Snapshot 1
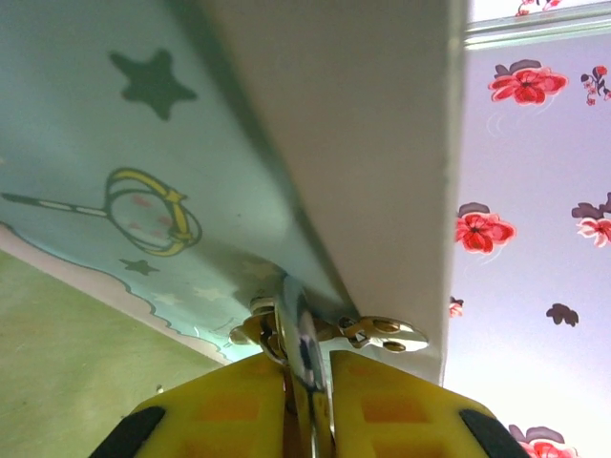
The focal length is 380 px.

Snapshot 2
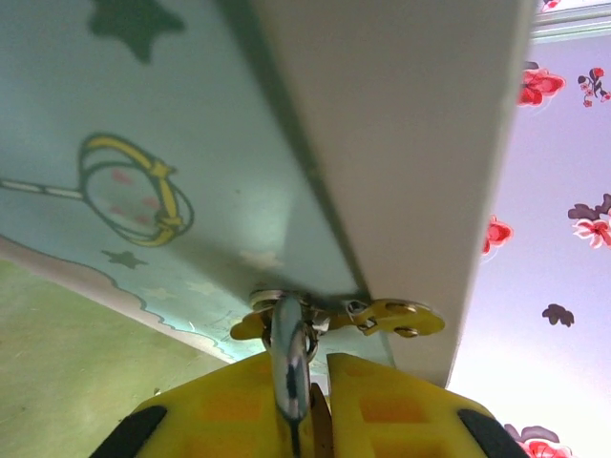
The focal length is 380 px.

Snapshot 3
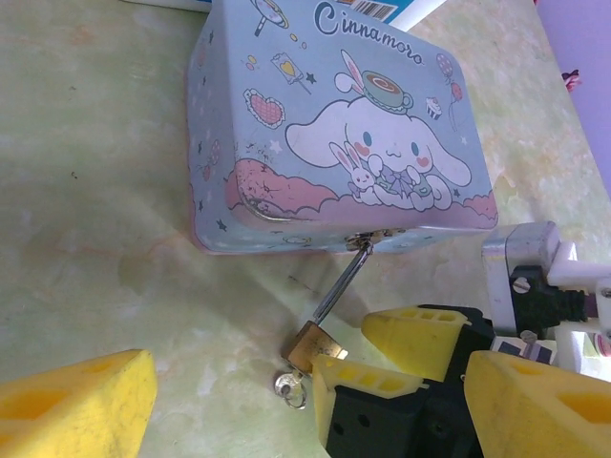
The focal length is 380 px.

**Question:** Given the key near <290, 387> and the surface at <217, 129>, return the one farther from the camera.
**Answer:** The key near <290, 387> is more distant.

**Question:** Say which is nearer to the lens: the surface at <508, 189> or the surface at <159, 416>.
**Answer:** The surface at <159, 416> is closer to the camera.

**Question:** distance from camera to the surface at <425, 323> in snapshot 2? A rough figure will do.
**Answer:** About 0.08 meters.

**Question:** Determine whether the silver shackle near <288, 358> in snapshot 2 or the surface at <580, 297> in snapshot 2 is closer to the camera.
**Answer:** The silver shackle near <288, 358> in snapshot 2 is nearer.

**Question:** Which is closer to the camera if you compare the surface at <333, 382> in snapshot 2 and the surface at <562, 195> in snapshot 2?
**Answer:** I'd say the surface at <333, 382> in snapshot 2.

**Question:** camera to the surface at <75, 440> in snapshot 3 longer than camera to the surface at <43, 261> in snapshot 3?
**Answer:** Nope.

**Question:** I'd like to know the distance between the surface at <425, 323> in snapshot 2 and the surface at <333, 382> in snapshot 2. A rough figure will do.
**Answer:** I get 0.02 meters.

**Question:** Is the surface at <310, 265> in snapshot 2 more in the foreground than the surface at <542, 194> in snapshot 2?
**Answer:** Yep.

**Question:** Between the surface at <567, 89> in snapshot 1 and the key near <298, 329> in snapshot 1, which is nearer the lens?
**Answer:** The key near <298, 329> in snapshot 1 is closer to the camera.

